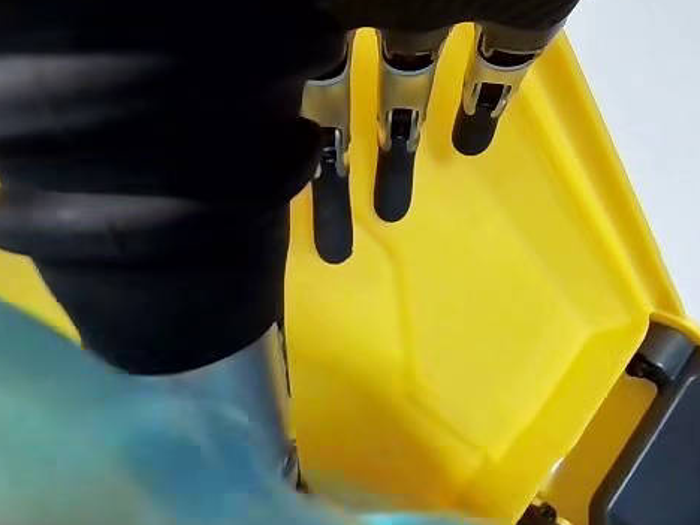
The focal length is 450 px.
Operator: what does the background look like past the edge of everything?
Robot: it's a plain, whitish surface.
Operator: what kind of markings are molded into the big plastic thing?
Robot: angular lines and ridges
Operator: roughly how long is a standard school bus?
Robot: a full-size one is usually around 35 to 45 feet long.
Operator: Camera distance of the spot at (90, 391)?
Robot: around 8.7 cm
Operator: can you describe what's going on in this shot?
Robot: a gripper with metal and black fingers is held over a large yellow plastic object with a dark grey part on its right side. something blurry and blue-green fills the lower left corner, and the background at the upper right is plain white.
